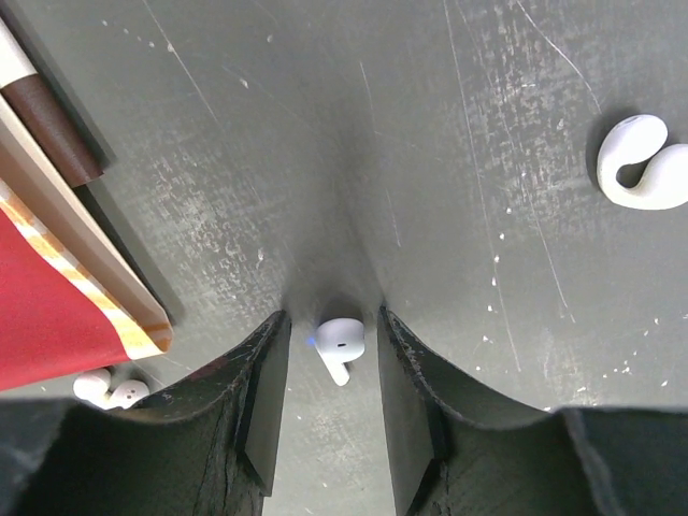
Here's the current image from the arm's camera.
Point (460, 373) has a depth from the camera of 3.6 inches.
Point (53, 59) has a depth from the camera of 4.4 inches.
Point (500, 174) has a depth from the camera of 4.9 inches.
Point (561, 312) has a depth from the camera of 5.8 inches.
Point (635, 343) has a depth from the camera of 6.0 inches.
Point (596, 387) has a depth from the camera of 6.5 inches.
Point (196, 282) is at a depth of 5.7 inches.
